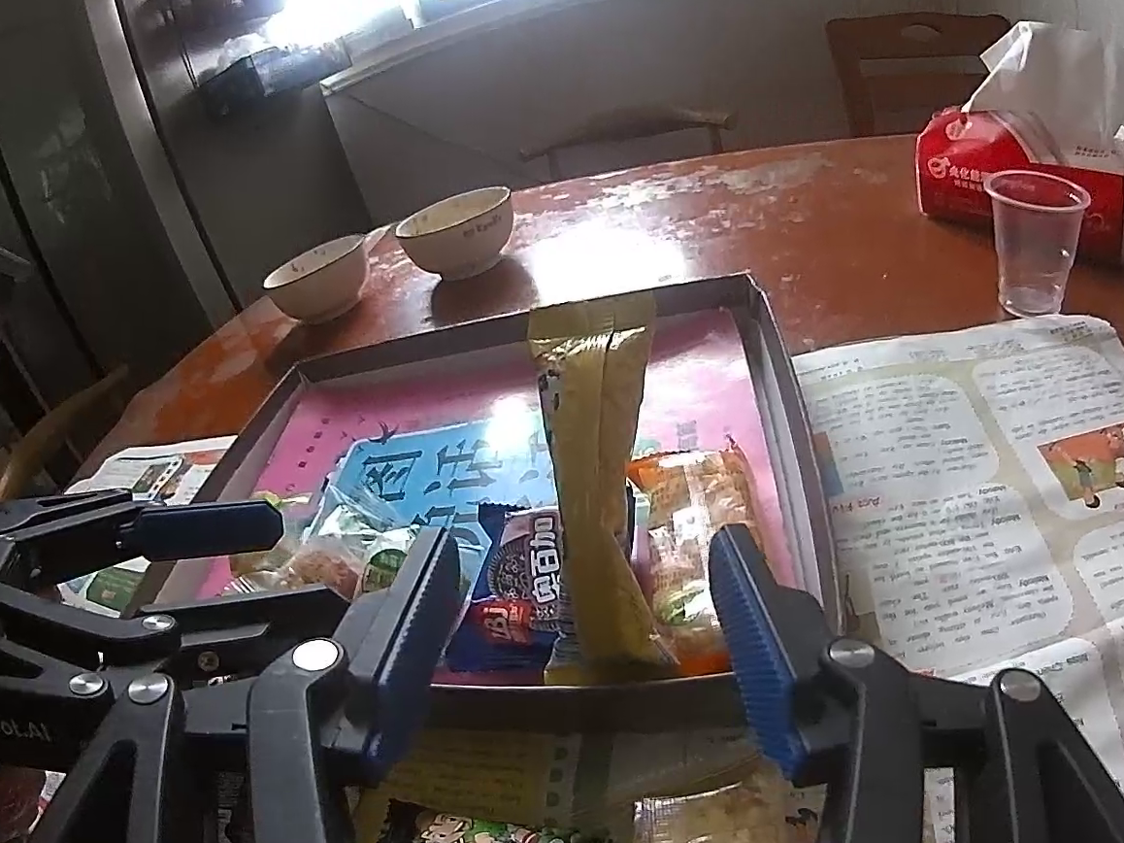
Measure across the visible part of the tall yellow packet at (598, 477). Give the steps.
Actual size: about 11.0 cm
Endpoints: (589, 301), (610, 680)
Apparent size = sqrt((610 - 589)^2 + (680 - 301)^2) = 380 px
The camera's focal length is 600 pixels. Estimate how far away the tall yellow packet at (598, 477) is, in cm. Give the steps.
Depth = focal length * actual size / apparent size = 600 * 11.0 / 380 = 17.4 cm
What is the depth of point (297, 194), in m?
1.14
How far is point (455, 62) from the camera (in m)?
1.21
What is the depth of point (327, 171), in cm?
125.0
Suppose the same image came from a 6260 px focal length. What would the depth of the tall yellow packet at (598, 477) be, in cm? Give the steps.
Depth = focal length * actual size / apparent size = 6260 * 11.0 / 380 = 181.2 cm
